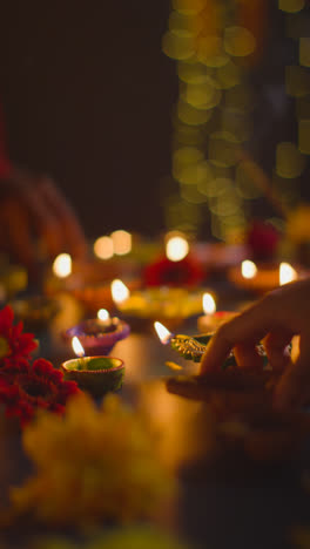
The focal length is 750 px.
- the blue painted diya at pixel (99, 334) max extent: 6 cm
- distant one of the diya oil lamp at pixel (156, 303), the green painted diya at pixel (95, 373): the diya oil lamp
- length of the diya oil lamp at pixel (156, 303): 10 cm
